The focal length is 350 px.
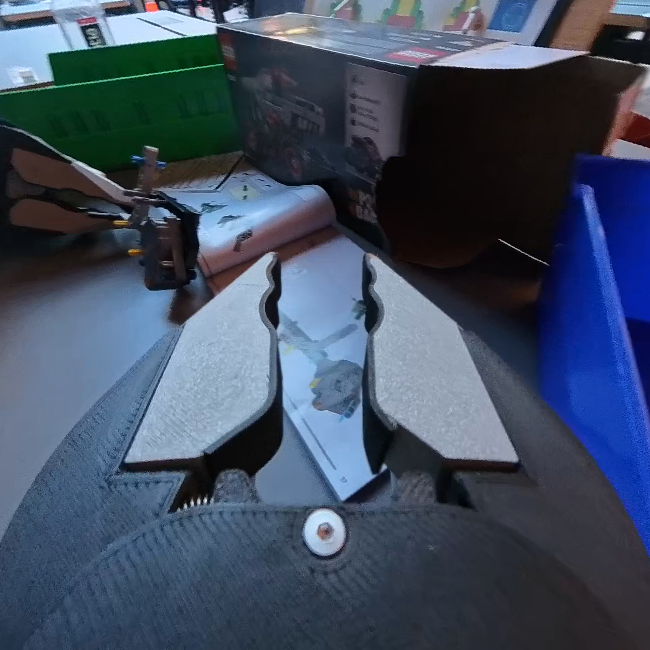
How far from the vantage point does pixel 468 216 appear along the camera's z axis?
0.276m

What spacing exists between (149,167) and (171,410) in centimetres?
25.3

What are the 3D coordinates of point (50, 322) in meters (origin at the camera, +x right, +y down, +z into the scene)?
(-0.210, -0.004, 0.271)

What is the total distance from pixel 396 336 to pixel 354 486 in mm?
119

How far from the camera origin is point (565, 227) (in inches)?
7.66

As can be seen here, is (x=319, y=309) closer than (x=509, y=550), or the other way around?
(x=509, y=550)

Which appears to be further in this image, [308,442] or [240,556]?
[308,442]

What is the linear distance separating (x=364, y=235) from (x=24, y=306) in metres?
0.288

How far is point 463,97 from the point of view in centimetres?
20.1

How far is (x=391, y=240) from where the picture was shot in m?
0.279

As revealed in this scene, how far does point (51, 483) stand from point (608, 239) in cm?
27.6

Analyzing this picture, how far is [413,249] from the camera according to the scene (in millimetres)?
286

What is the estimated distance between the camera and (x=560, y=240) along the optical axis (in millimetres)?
202

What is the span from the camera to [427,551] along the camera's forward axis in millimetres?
51

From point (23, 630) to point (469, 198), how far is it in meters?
0.293

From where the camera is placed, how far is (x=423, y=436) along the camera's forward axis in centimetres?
7.0

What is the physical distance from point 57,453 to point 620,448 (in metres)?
0.135

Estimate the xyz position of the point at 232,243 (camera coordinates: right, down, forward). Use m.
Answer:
(-0.073, -0.067, 0.274)

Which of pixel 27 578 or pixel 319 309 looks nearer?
pixel 27 578

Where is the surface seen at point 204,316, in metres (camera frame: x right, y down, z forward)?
(-0.034, -0.003, 0.099)

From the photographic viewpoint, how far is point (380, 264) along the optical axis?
0.123m
